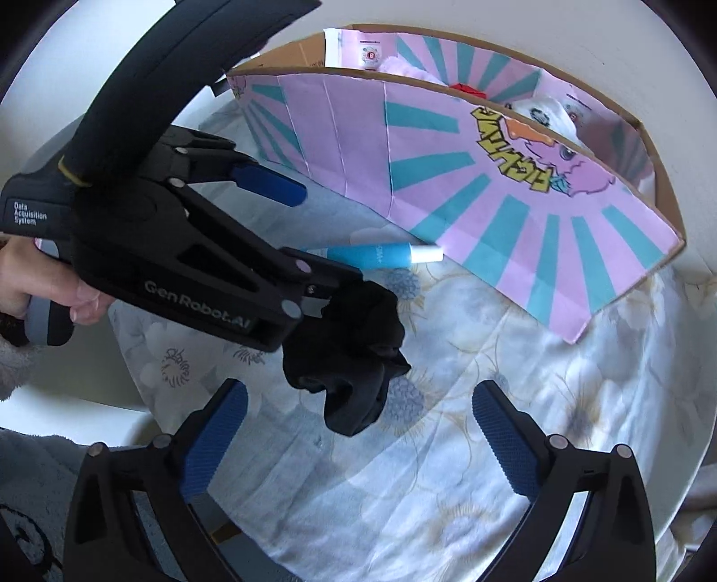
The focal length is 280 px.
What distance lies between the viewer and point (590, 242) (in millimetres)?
87

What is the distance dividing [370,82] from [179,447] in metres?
0.162

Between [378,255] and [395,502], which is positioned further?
[378,255]

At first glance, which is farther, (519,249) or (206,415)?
(519,249)

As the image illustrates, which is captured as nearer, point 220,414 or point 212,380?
point 220,414

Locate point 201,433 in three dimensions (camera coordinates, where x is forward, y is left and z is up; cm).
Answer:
(7.0, 5.0, -4.3)

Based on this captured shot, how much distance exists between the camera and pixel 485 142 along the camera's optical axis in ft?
0.302

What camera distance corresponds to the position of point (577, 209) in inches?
3.24

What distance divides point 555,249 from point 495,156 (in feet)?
0.174

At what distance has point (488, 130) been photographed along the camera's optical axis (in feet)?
0.282

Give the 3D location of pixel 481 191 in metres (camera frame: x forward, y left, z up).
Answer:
(0.115, -0.059, 0.051)

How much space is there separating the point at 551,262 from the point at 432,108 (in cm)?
9.4

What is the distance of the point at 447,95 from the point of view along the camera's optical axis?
0.083m

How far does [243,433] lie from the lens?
0.135 metres

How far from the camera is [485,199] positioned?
0.386ft

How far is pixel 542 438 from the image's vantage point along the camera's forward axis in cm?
6.4

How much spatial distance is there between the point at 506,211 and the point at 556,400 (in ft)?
0.379

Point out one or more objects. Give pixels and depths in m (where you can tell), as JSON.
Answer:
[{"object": "scrunchie", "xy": [359, 358]}, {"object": "box", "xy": [516, 202], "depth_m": 0.106}]
